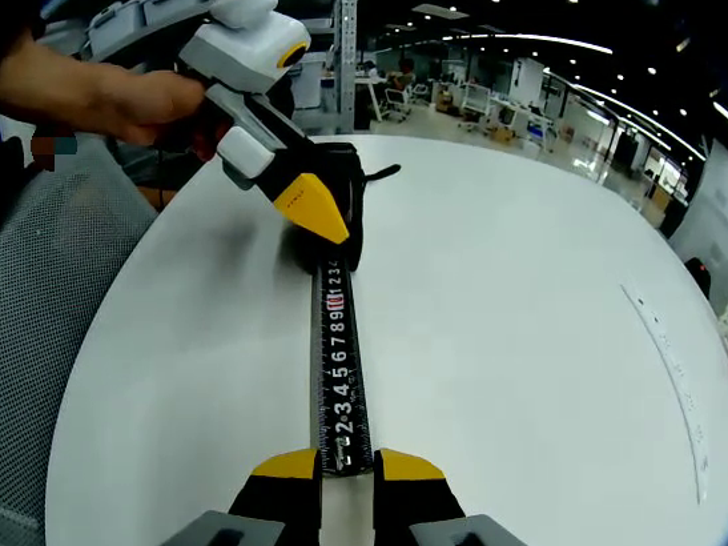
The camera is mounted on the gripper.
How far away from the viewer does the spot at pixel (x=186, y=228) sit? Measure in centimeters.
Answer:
approx. 26.6 centimeters
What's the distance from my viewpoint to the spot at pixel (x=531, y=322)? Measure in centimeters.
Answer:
approx. 19.4 centimeters
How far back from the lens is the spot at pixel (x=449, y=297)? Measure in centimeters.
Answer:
approx. 20.6 centimeters
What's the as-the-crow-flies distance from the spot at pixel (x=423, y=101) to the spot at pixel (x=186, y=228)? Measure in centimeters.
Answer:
approx. 547.1 centimeters
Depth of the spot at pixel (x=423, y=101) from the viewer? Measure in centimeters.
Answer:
approx. 451.1 centimeters
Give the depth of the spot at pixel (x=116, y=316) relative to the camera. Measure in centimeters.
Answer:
approx. 17.2 centimeters
